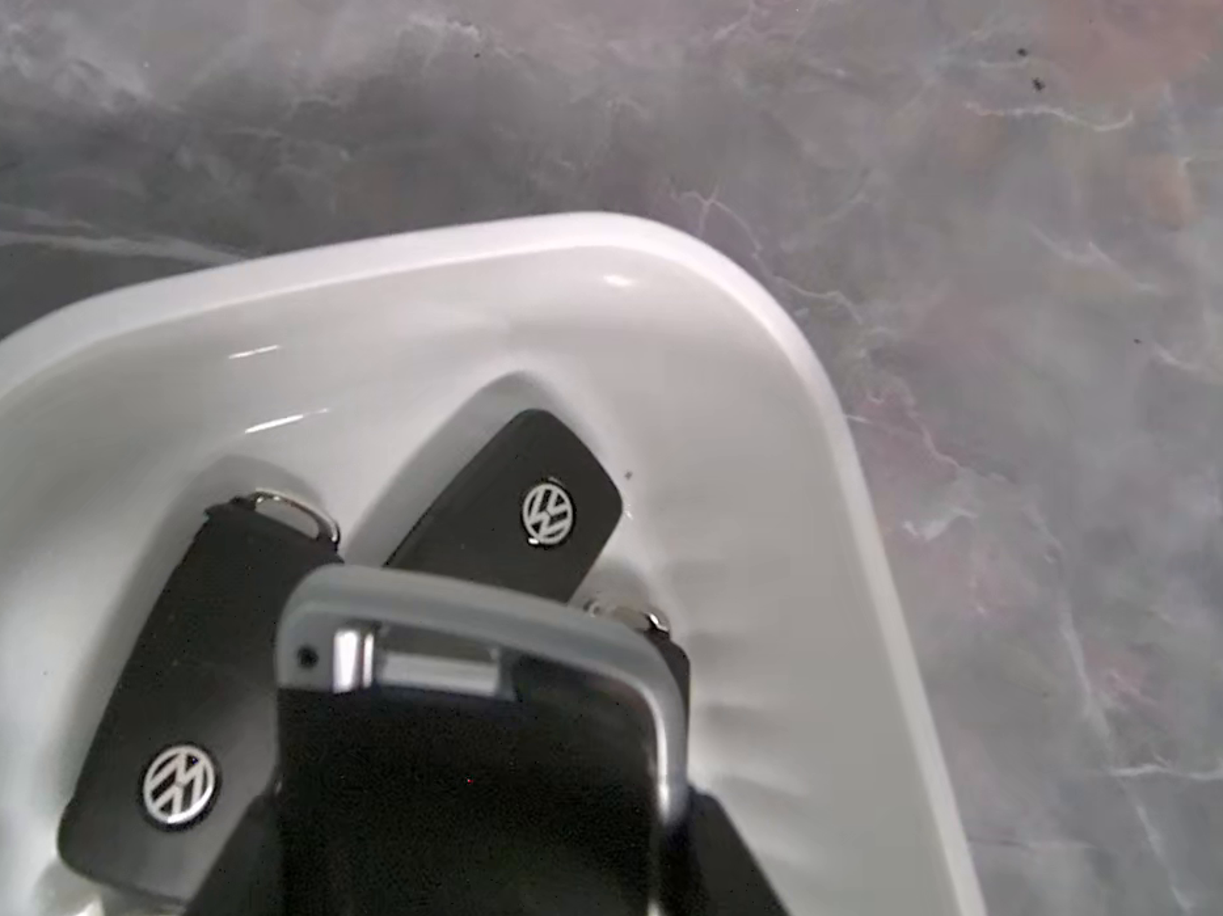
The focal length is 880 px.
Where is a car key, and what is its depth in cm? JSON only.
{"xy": [517, 527], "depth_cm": 18.5}
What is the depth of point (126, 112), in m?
0.190
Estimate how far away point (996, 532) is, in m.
0.265
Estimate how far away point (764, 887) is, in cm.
7.7
